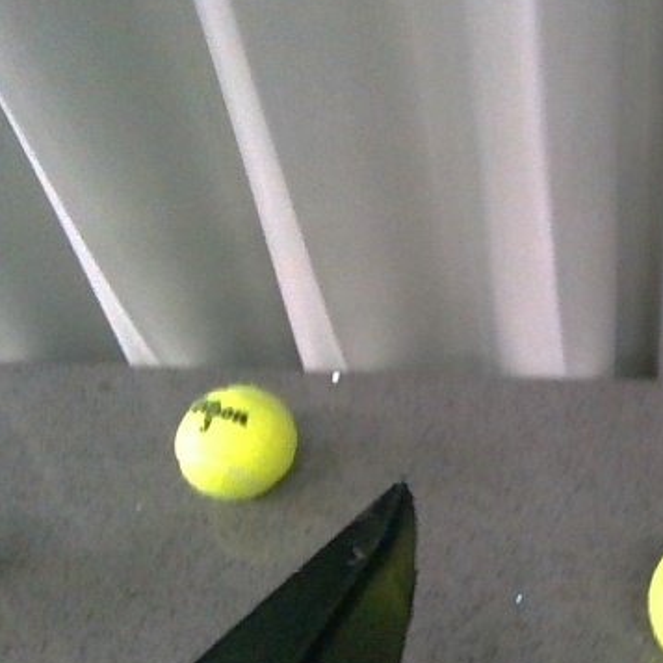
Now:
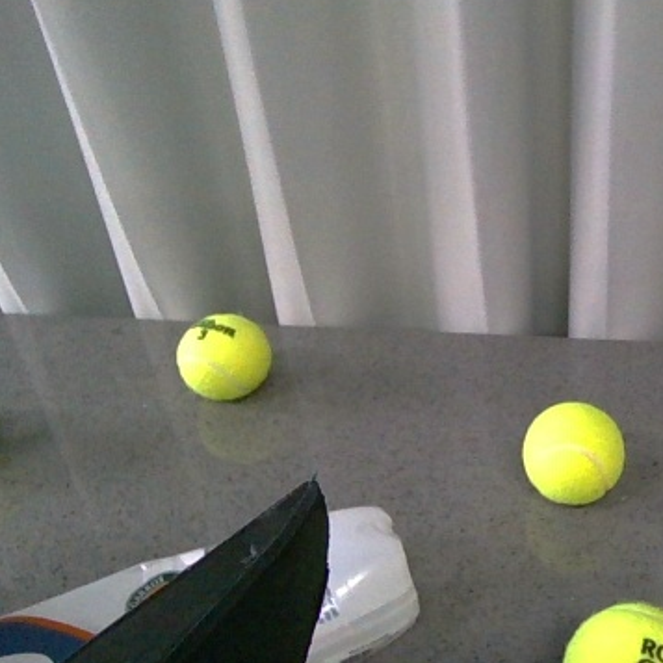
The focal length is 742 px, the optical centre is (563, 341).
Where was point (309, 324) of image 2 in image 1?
[340, 368]
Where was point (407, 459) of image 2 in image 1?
[485, 592]
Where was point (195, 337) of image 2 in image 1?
[197, 427]
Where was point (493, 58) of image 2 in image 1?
[579, 32]
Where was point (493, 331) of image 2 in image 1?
[571, 374]
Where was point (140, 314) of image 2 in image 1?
[131, 359]
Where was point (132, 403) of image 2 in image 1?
[126, 502]
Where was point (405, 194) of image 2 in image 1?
[456, 209]
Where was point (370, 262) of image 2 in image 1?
[412, 292]
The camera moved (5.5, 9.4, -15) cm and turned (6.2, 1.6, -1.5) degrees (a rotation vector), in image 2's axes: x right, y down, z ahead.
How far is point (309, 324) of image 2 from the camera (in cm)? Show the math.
Same point in image 1: (340, 368)
Lens distortion: small
With the camera's turn undone = (340, 368) rotated by (-6.2, -1.6, 1.5) degrees = (313, 443)
Parallax in y = 443 - 324 = 119 px
Pixels from centre = 443 - 341 = 102 px
Depth = (focal length * move down - pixels from centre * move ahead) / parallax = (742 * 9.4 - 102 * (-15)) / 119 = (6974.8 - (-1530)) / 119 = 8504.8 / 119 = 71.5 cm
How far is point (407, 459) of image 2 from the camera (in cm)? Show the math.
Same point in image 1: (485, 592)
Lens distortion: small
With the camera's turn undone = (485, 592) rotated by (-6.2, -1.6, 1.5) degrees = (452, 684)
Parallax in y = 684 - 459 = 225 px
Pixels from centre = 684 - 341 = 343 px
Depth = (focal length * move down - pixels from centre * move ahead) / parallax = (742 * 9.4 - 343 * (-15)) / 225 = (6974.8 - (-5145)) / 225 = 12119.8 / 225 = 53.9 cm
